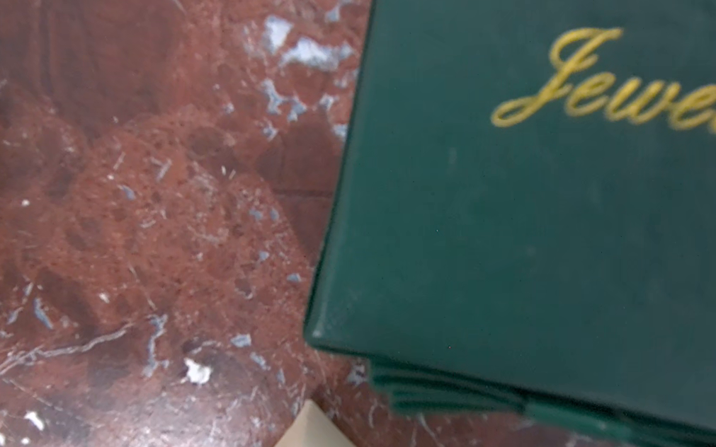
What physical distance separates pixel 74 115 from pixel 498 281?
0.320 feet

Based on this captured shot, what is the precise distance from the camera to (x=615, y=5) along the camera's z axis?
0.073 metres

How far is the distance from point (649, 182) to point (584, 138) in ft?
0.035

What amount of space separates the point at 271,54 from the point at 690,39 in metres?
0.074

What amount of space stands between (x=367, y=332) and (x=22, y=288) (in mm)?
88

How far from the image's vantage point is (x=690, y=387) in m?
0.071

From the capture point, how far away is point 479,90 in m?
0.072

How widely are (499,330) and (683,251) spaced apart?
27mm

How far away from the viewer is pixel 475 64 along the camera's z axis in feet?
0.237

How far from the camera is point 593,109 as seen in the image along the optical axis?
72mm

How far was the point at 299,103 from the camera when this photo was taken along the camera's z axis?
0.353 feet

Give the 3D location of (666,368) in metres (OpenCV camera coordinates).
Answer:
(0.044, 0.020, 0.071)

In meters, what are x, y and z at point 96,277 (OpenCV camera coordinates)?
(-0.061, 0.012, 0.106)

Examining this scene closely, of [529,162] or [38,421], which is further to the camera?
[38,421]

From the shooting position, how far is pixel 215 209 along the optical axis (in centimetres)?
10.7

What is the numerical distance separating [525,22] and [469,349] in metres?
0.044

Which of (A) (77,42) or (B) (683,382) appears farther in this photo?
(A) (77,42)

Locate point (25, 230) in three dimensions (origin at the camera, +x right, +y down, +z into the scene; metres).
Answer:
(-0.078, 0.002, 0.106)

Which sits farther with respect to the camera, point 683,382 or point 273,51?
point 273,51

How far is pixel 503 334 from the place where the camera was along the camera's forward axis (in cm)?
7.1

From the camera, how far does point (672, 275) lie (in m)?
0.072
